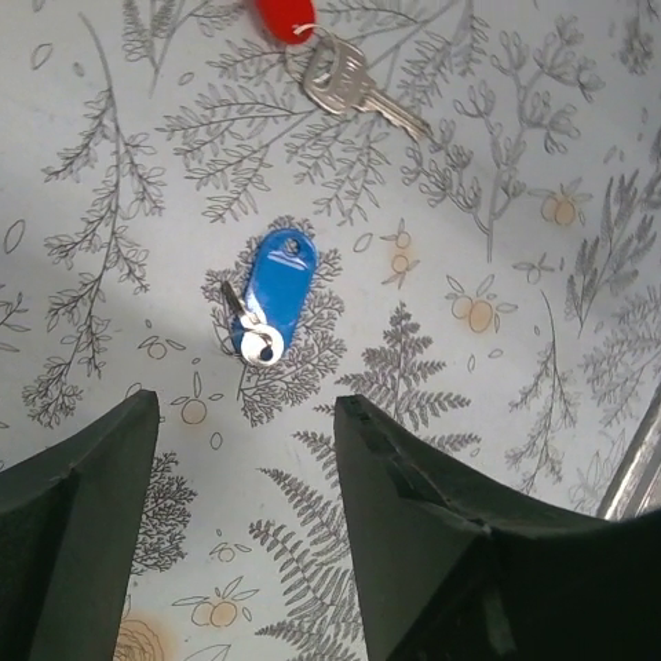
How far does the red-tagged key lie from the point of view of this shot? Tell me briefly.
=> About 6.9 in from the camera.
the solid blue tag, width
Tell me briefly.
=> Roughly 0.9 in.
